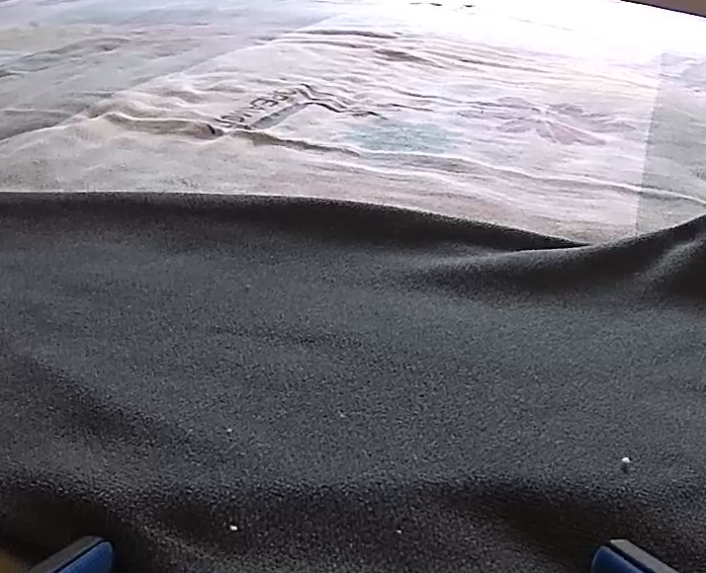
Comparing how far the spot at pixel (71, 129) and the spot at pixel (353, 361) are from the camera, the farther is the spot at pixel (71, 129).
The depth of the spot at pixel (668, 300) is 24 centimeters.
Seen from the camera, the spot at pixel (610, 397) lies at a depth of 19 centimeters.
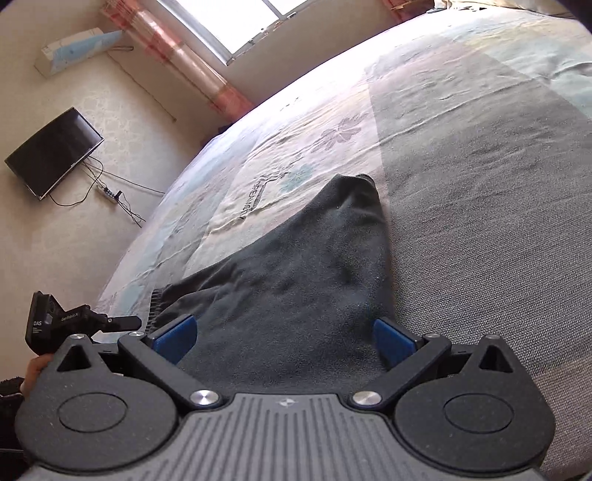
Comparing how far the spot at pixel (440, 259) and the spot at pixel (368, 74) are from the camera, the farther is the spot at pixel (368, 74).
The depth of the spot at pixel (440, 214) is 19 centimeters.
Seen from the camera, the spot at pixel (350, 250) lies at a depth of 20 centimeters.
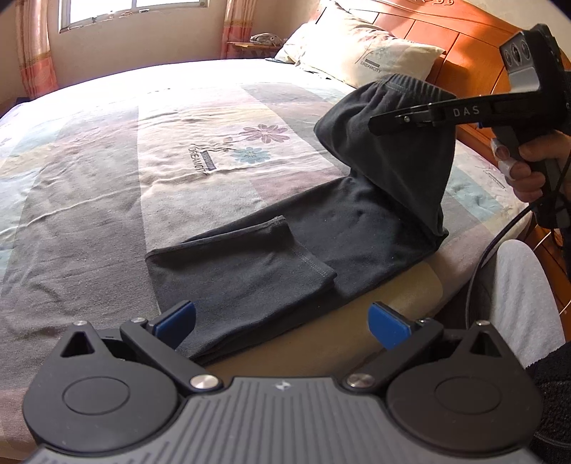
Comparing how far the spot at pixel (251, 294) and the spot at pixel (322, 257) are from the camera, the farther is the spot at pixel (322, 257).
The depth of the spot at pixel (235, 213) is 35 centimeters.
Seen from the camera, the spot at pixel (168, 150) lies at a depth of 45 centimeters.
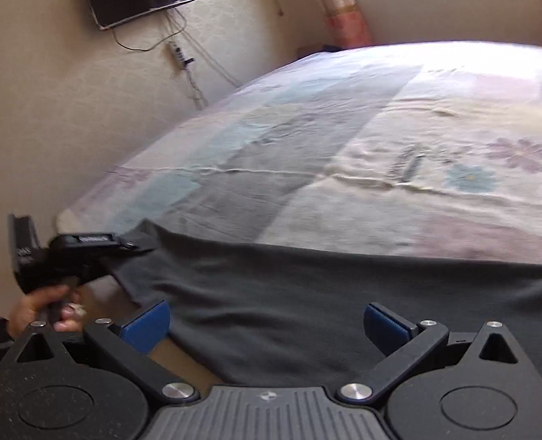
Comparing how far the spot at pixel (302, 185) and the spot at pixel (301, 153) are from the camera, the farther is the spot at pixel (301, 153).
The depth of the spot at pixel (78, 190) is 137 centimeters.
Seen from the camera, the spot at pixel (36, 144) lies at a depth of 116 centimeters.
